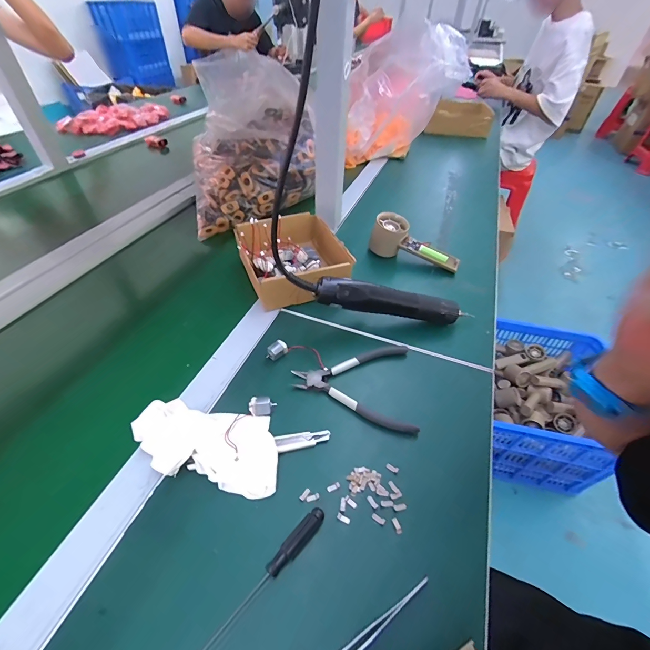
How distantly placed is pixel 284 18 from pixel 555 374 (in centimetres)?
187.1

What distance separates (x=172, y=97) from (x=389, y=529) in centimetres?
151.5

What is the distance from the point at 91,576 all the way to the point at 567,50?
197.9cm

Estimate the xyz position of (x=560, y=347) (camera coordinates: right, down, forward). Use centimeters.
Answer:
(75.9, 7.4, 105.4)

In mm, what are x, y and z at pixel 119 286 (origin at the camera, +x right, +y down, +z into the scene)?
(-576, -108, 914)

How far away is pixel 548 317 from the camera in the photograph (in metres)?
1.812

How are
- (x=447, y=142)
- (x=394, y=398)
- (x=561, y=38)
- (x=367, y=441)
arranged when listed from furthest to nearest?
1. (x=561, y=38)
2. (x=447, y=142)
3. (x=394, y=398)
4. (x=367, y=441)

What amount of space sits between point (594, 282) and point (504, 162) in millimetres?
740

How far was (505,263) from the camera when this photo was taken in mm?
1809

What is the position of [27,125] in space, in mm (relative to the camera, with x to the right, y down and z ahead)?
(-664, -446, 729)

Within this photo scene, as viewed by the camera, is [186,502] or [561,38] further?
[561,38]

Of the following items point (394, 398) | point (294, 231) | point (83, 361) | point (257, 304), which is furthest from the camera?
point (83, 361)

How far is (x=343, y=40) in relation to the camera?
43.9 centimetres

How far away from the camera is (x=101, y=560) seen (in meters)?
0.267

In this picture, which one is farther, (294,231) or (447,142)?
(447,142)

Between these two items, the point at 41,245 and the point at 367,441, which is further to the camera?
the point at 41,245

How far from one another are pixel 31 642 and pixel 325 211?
0.620 meters

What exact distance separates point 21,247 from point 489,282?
62.52 inches

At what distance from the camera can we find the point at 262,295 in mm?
485

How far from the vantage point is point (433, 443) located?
354mm

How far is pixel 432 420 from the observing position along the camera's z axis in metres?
0.374

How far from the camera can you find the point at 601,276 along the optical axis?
5.315 ft

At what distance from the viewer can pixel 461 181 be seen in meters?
0.786
